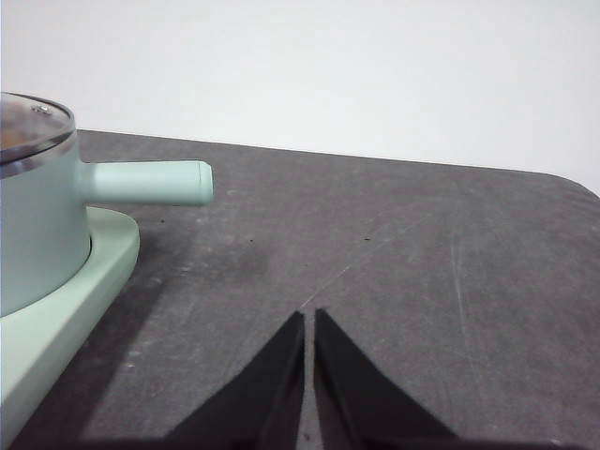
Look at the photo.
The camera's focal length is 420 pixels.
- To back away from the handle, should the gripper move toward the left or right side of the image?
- right
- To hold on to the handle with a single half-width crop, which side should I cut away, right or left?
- right
